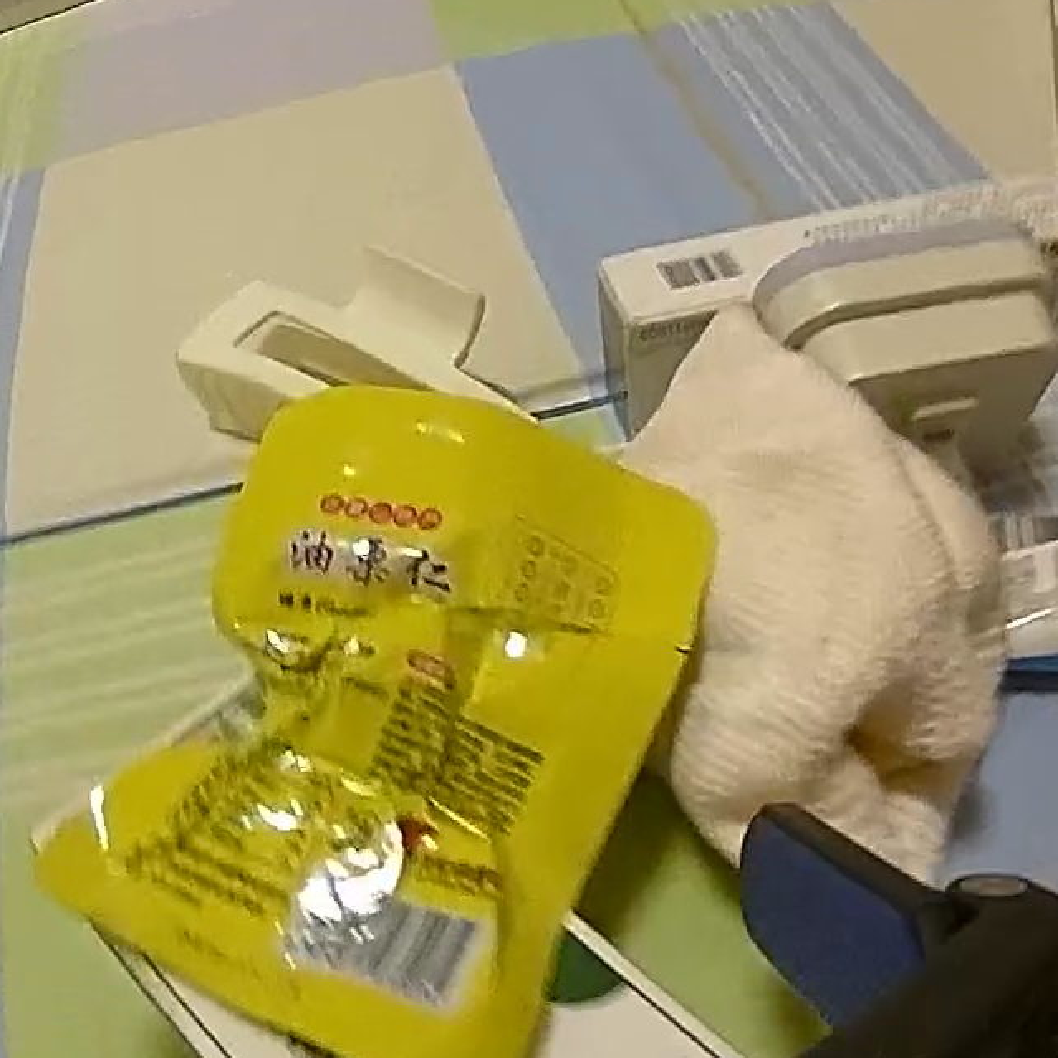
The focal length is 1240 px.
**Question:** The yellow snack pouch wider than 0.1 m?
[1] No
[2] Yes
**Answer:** 1

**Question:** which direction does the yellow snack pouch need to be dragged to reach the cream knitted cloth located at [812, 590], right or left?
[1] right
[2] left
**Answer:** 1

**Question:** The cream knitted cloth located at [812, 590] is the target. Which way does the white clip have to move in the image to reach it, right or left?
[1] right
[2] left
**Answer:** 1

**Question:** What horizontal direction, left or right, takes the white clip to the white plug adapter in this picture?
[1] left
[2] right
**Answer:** 2

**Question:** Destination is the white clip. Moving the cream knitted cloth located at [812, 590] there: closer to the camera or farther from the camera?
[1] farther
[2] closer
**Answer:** 1

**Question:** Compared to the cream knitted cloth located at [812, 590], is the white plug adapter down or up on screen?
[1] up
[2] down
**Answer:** 1

